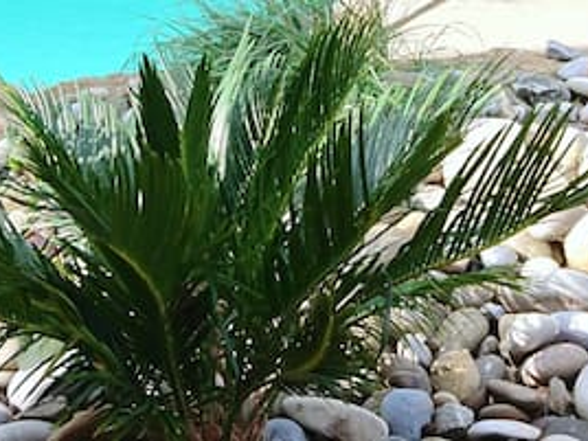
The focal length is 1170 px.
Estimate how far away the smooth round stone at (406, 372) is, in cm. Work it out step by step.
Edges: (387, 371), (429, 377)
Physical span ≈ 8.3 cm
Apparent span = √((429 - 387)² + (377 - 371)²) = 42 px
Depth = focal length · physical span / apparent span = 1170 · 8.3 / 42 = 231.2 cm
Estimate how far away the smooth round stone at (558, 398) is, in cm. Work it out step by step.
Edges: (559, 377), (559, 414)
Physical span ≈ 7.1 cm
Apparent span = 414 - 377 = 37 px
Depth = focal length · physical span / apparent span = 1170 · 7.1 / 37 = 224.5 cm
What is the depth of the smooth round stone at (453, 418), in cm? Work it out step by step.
Edges: (433, 418), (475, 418)
Physical span ≈ 7.6 cm
Apparent span = 475 - 433 = 42 px
Depth = focal length · physical span / apparent span = 1170 · 7.6 / 42 = 211.7 cm
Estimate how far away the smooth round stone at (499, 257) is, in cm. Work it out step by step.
Edges: (480, 258), (518, 254)
Physical span ≈ 8.9 cm
Apparent span = √((518 - 480)² + (258 - 254)²) = 38 px
Depth = focal length · physical span / apparent span = 1170 · 8.9 / 38 = 274.0 cm
